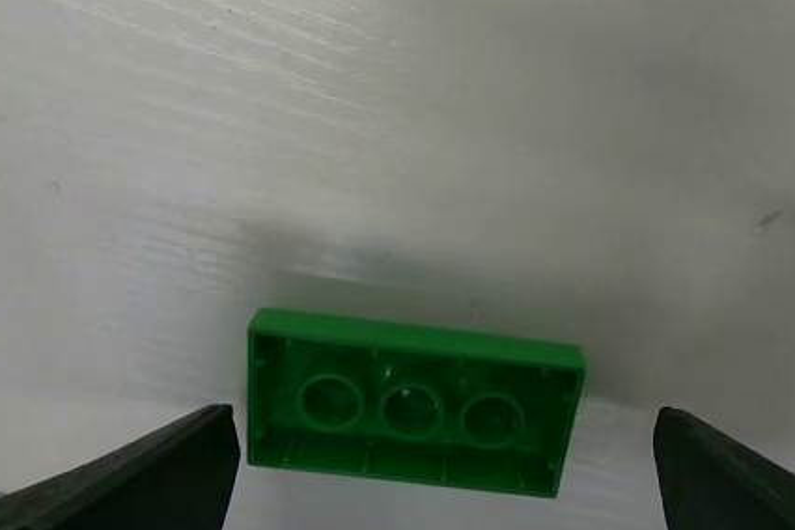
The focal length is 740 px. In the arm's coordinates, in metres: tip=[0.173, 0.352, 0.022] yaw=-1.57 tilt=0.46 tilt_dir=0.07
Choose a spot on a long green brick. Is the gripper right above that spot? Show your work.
Long green brick: at (415, 407)
Spot straight below the gripper: (443, 426)
Offset right in the image: about -0.005 m
Offset up in the image: about 0.004 m
Image right, in the arm's axes = (cos(yaw), sin(yaw)) = (cos(-1.57), sin(-1.57)) = (0.001, -1.000)
Image up, in the arm's axes = (-sin(yaw), cos(yaw)) = (1.000, 0.001)
Move = offset right * image right + offset up * image up = -0.005 * (0.001, -1.000) + 0.004 * (1.000, 0.001) = (0.004, 0.005) m
Goal = tip + move = (0.173, 0.352) + (0.004, 0.005) = (0.177, 0.357) m
Distance to move = sqrt(0.004^2 + 0.005^2) = 0.006 m
Lined up (within 0.02 m)? 0.006 < 0.02, so yes
